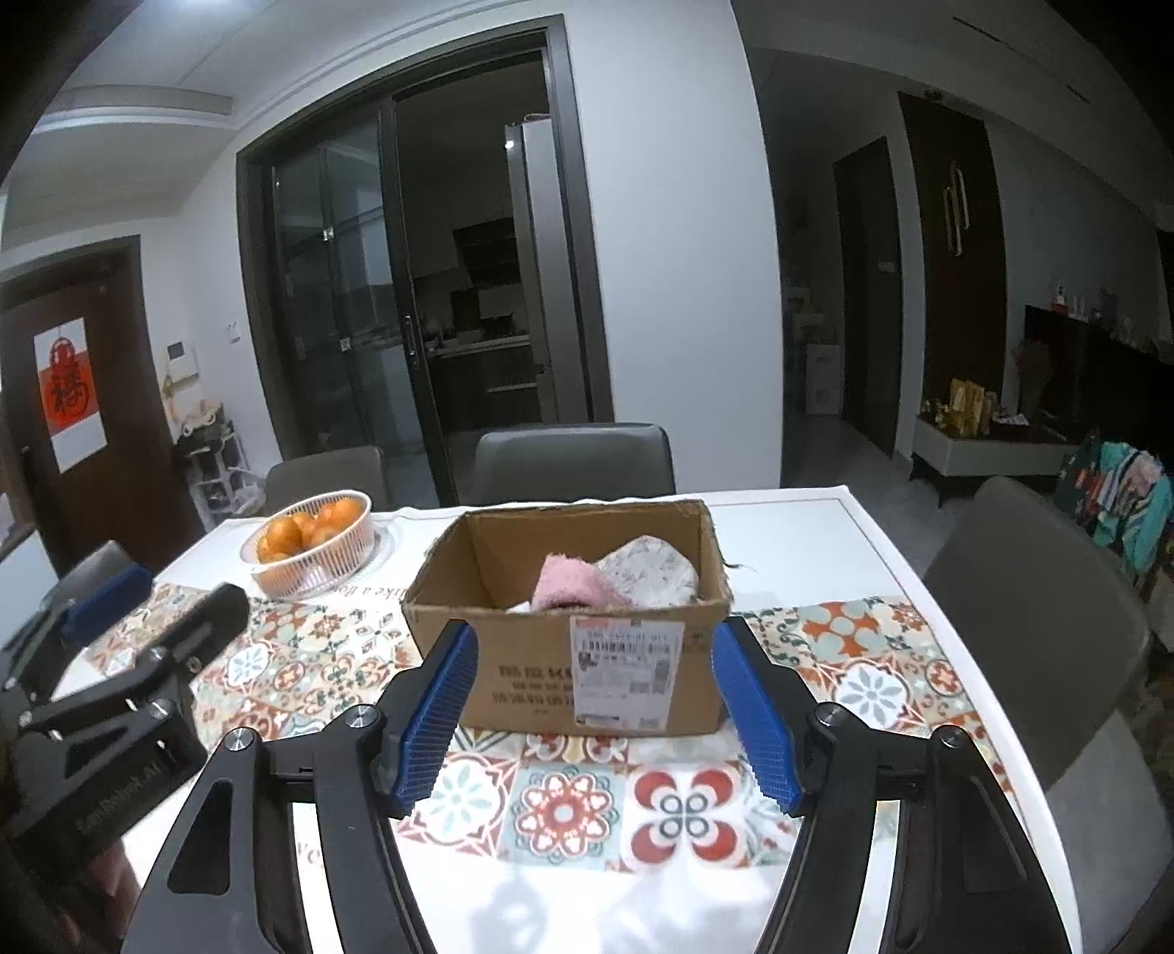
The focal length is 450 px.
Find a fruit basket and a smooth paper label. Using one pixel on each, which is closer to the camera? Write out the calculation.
Fruit basket: pixel (312, 555), depth ≈ 55.9 cm
Smooth paper label: pixel (628, 674), depth ≈ 30.5 cm
Comparison: 30.5 < 55.9
Answer: smooth paper label
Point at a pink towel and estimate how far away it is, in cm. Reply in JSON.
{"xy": [573, 584], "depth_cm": 32.0}
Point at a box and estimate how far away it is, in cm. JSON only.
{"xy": [514, 580], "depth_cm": 45.7}
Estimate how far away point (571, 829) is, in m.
0.275
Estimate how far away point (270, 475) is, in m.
0.888
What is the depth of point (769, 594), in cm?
49.2
